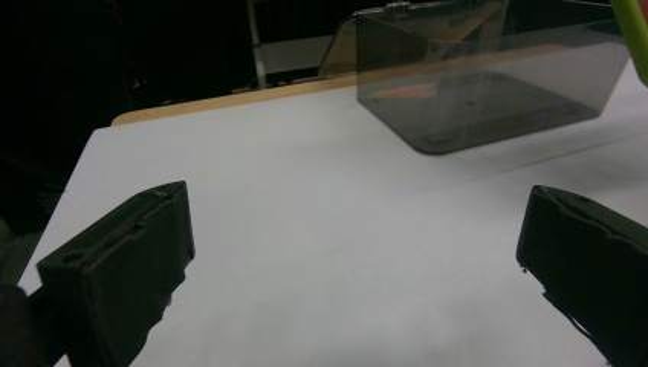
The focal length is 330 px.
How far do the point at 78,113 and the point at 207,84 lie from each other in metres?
0.59

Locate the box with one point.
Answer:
(489, 84)

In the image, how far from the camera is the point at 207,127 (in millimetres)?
371

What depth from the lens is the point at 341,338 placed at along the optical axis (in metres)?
0.17

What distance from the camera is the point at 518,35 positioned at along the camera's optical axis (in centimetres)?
25.6

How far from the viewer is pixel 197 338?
0.17 metres

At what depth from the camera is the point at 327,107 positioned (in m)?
0.40

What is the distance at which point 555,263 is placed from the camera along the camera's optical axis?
0.07m

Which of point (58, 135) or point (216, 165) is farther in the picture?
point (58, 135)

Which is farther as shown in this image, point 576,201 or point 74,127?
point 74,127

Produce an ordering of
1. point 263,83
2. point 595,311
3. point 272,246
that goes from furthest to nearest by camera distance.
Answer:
point 263,83
point 272,246
point 595,311

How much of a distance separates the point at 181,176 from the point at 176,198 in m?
0.23

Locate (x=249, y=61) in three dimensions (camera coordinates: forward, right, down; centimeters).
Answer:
(165.4, -37.1, -61.0)

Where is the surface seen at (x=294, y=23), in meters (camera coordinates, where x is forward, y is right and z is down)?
(1.653, -0.150, -0.802)

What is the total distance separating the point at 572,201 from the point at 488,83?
23.3 centimetres

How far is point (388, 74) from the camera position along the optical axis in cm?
32.1

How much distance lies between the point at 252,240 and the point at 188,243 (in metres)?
0.15

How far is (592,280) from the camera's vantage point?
0.215ft
